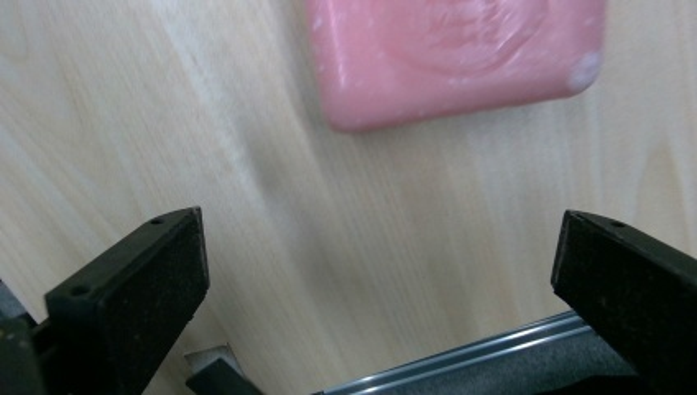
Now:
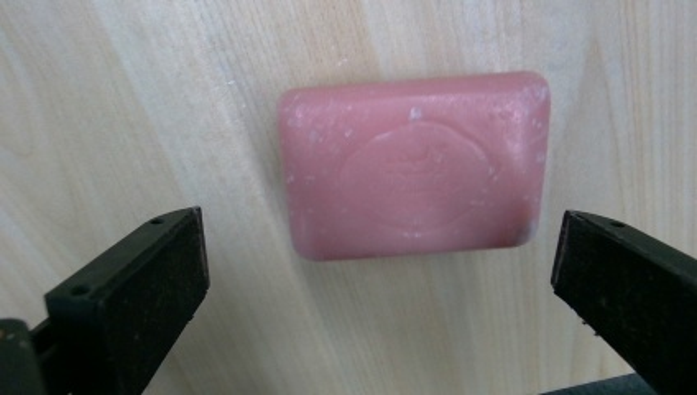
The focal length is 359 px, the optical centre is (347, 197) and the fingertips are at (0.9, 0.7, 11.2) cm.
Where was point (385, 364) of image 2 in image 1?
[427, 278]
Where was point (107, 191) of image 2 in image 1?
[113, 95]
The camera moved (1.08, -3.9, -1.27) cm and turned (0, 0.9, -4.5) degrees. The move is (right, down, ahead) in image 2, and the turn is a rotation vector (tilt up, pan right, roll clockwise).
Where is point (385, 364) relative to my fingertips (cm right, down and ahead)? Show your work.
Match in image 1: (427, 278)
Lens distortion: small
Without the rotation = (427, 278) rotated by (0, -0.9, 4.5) degrees = (415, 284)
Parallax in y = 284 - 364 = -80 px
Pixels from centre = 284 - 197 = 87 px
Depth = (focal length * move down - pixels from centre * move ahead) / parallax = (359 * (-3.9) - 87 * (-1.27)) / (-80) = (-1400.1 - (-110.49)) / (-80) = -1289.61 / (-80) = 16.1 cm
Right of the camera = (x - centre x) * depth / focal length = (385 - 347) * 16.1 / 359 = 1.7 cm
Down from the camera = (y - centre y) * depth / focal length = (364 - 197) * 16.1 / 359 = 7.5 cm
Offset = (right, down, depth) - fingertips = (1.7, 7.5, 16.1) - (0.9, 0.7, 11.2) = (0.8, 6.8, 4.9) cm
Between the fingers? no
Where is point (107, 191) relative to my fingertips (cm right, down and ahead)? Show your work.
Match in image 1: (113, 95)
Lens distortion: small
Without the rotation = (113, 95) rotated by (0, -0.9, 4.5) degrees = (114, 75)
Parallax in y = 75 - 191 = -116 px
Pixels from centre = 75 - 197 = -122 px
Depth = (focal length * move down - pixels from centre * move ahead) / parallax = (359 * (-3.9) - (-122) * (-1.27)) / (-116) = (-1400.1 - 154.94) / (-116) = -1555.04 / (-116) = 13.4 cm
Right of the camera = (x - centre x) * depth / focal length = (107 - 347) * 13.4 / 359 = -9.0 cm
Down from the camera = (y - centre y) * depth / focal length = (191 - 197) * 13.4 / 359 = -0.2 cm
Offset = (right, down, depth) - fingertips = (-9.0, -0.2, 13.4) - (0.9, 0.7, 11.2) = (-9.9, -0.9, 2.2) cm
Between the fingers? no
